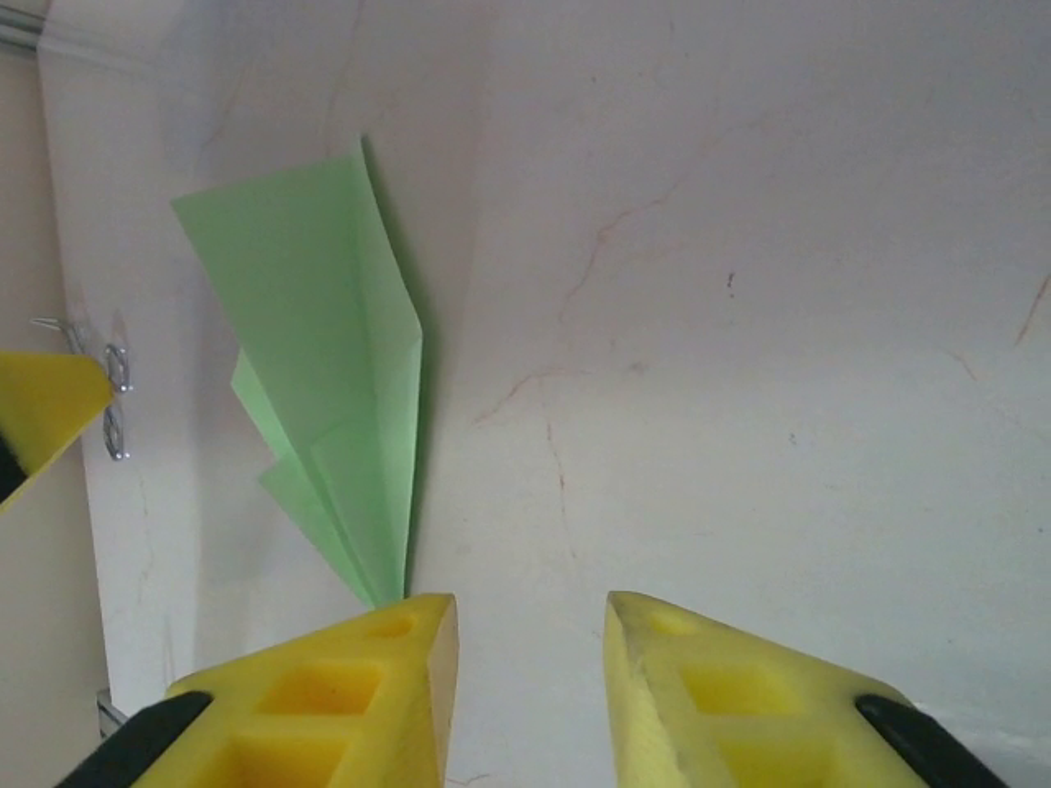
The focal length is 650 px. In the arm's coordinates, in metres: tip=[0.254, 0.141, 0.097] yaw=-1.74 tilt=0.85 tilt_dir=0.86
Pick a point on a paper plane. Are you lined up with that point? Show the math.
Paper plane: at (329, 378)
Going straight down, the gripper lands at: (778, 516)
Error right in the image ≈ -0.179 m
Error up in the image ≈ 0.027 m
Image right, in the arm's axes = (cos(yaw), sin(yaw)) = (cos(-1.74), sin(-1.74)) = (-0.168, -0.986)
Image up, in the arm's axes = (-sin(yaw), cos(yaw)) = (0.986, -0.168)
Move = error right * image right + error up * image up = -0.179 * (-0.168, -0.986) + 0.027 * (0.986, -0.168) = (0.057, 0.172) m
New position = tip + move = (0.254, 0.141) + (0.057, 0.172) = (0.311, 0.313) m
Distance to move = sqrt(0.057^2 + 0.172^2) = 0.181 m
Lined up (within 0.02 m)? 0.181 >= 0.02, so no
